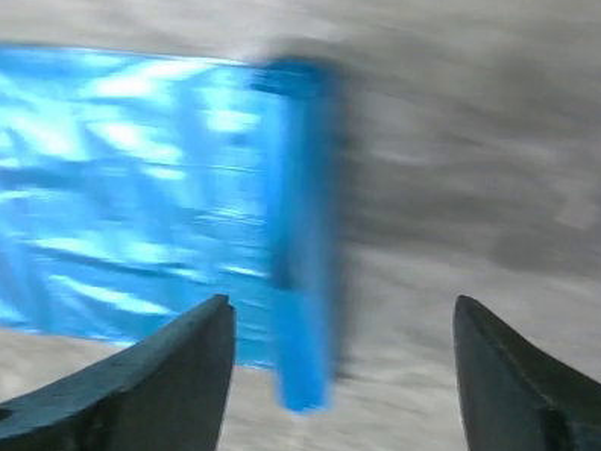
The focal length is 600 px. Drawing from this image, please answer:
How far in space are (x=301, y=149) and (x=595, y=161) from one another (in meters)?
0.07

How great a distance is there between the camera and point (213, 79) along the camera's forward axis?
0.477 feet

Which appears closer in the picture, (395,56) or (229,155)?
(395,56)

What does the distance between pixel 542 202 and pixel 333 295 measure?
0.226ft

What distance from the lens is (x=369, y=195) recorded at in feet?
0.51

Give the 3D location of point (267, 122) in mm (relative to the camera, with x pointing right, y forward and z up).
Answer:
(-7, 141, 24)

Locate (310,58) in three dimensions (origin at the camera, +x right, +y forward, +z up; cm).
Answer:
(0.2, 13.6, 3.8)

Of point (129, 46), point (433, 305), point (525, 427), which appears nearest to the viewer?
point (525, 427)

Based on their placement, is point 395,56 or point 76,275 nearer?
point 395,56

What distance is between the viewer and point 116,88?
15.4 cm

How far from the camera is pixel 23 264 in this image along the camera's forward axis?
209 mm

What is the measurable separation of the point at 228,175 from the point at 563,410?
4.32 inches

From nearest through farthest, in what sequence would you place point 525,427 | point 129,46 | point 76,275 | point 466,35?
1. point 525,427
2. point 466,35
3. point 129,46
4. point 76,275

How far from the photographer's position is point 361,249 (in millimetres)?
168

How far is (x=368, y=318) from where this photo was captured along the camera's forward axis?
18.5 cm

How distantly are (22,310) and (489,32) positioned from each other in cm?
18.9

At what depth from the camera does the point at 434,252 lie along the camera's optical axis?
0.530ft

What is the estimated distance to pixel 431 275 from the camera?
167 mm

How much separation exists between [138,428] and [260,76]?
0.267ft

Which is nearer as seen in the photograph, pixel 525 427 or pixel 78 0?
pixel 525 427

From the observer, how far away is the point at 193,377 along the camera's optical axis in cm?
11.8

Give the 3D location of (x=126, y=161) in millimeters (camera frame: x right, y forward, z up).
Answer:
(-47, 169, 17)

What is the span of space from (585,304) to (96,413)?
0.13 metres
